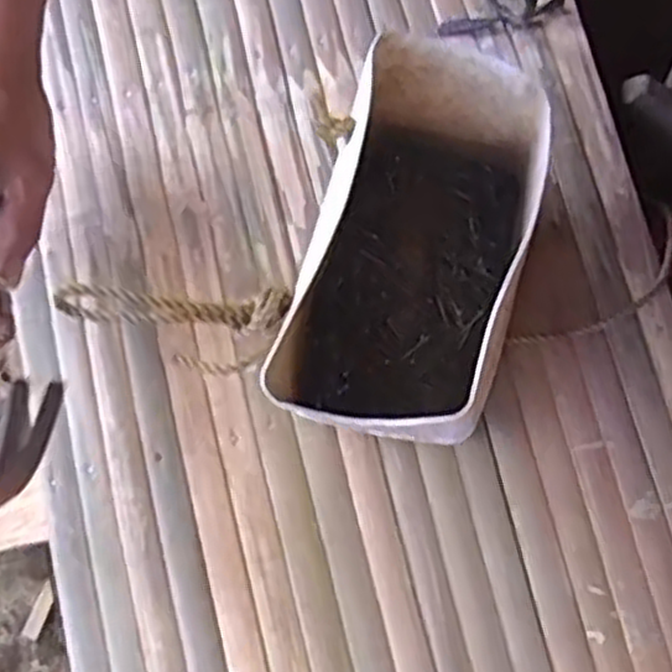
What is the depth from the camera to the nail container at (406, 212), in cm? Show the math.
Opposite edges: (484, 52), (359, 431)
Actual size across the view ≈ 21.8 cm
Size in the image = √((484 − 359)² + (431 − 52)²) = 399 px
Focal length ≈ 860 px
Distance from the camera = focal length × actual size / size in the image = 860 × 21.8 / 399 = 47.0 cm
